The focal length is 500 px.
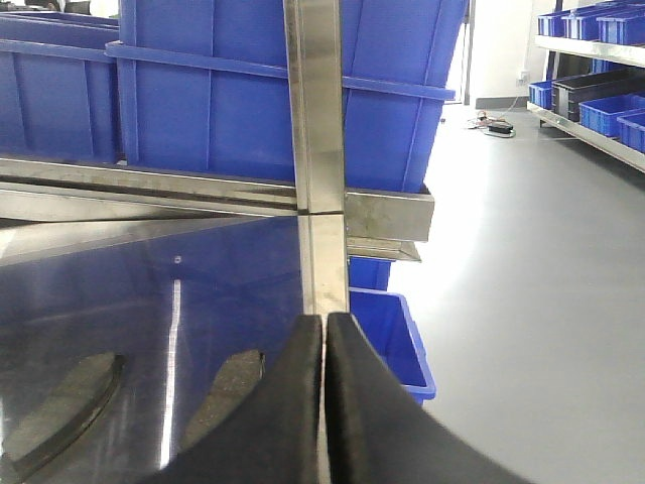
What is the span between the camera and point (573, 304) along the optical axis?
1978 mm

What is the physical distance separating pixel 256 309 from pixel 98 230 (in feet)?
0.971

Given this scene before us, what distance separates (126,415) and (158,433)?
31mm

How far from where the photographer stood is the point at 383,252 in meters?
0.756

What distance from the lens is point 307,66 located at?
1.889 feet

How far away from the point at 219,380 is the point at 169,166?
0.459m

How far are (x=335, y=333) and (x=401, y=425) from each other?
0.039m

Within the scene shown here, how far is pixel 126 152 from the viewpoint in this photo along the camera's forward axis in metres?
0.718

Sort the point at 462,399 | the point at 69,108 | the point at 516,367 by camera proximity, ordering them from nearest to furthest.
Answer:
the point at 69,108 → the point at 462,399 → the point at 516,367

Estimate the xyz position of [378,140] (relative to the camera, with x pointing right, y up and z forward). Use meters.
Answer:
(0.082, 0.123, 0.710)

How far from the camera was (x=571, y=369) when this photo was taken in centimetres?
163.4

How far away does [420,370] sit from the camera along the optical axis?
1.077 meters

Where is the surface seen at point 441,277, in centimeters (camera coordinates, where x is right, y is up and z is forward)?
(53.8, -22.9, 222.5)

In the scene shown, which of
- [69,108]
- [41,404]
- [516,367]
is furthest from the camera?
[516,367]

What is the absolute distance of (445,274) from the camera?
88.28 inches

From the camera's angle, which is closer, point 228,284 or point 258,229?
point 228,284

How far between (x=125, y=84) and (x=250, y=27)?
0.616 feet

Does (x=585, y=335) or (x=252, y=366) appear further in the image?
(x=585, y=335)

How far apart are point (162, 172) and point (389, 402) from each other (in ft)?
2.150

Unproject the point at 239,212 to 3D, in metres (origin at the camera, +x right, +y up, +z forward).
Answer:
(-0.110, 0.019, 0.667)

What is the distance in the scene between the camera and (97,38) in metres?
0.876

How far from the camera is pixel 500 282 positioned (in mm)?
2155

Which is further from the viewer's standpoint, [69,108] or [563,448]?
[563,448]
